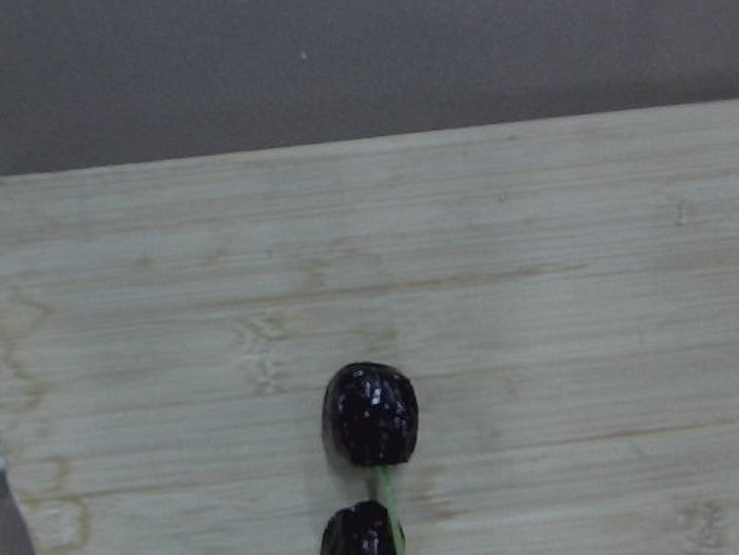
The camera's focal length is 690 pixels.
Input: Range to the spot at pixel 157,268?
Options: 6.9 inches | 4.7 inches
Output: 6.9 inches
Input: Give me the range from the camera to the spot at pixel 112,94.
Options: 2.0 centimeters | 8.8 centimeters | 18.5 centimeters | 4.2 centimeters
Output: 18.5 centimeters
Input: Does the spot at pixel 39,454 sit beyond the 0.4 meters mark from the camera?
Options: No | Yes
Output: No
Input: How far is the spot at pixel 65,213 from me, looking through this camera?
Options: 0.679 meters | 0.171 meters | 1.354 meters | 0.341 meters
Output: 0.171 meters
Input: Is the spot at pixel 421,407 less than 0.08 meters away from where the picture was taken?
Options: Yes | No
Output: No
